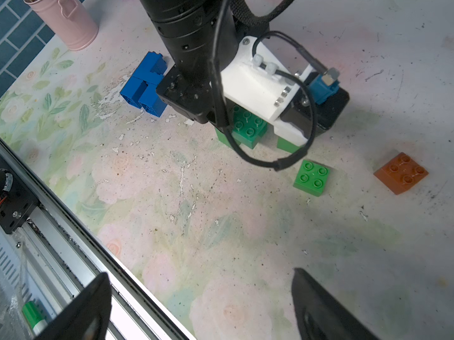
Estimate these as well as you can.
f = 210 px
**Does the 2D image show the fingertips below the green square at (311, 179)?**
Yes

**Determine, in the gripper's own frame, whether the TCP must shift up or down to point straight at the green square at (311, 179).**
down

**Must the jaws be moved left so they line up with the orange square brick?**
No

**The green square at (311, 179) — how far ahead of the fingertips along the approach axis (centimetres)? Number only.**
16.0

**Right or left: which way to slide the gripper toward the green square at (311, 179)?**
right

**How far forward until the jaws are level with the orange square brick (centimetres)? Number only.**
14.2

